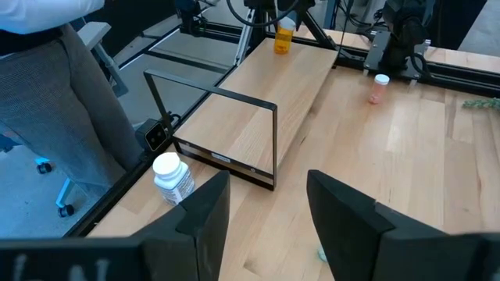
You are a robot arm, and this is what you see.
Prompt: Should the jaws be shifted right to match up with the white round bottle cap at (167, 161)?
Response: Nope.

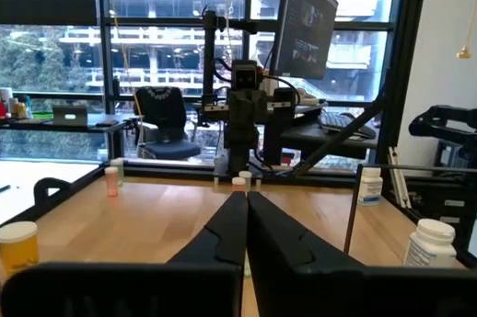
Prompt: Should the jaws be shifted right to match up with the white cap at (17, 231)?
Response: Nope.

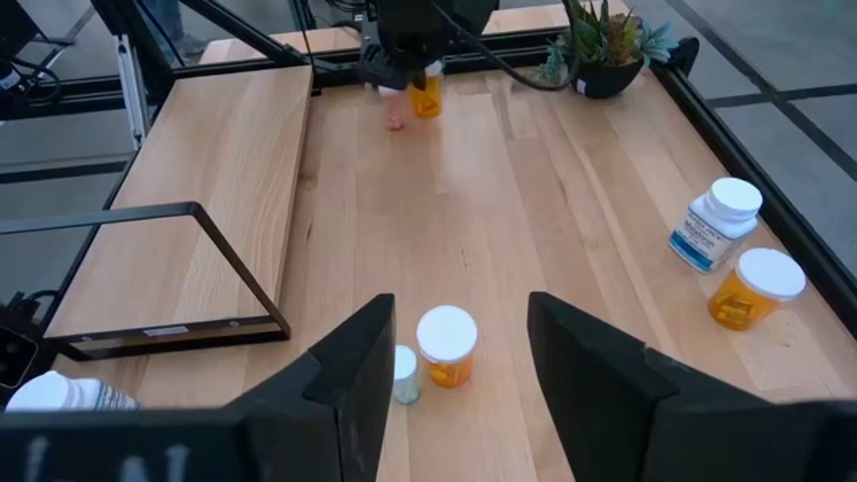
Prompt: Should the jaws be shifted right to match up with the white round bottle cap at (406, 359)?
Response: Nope.

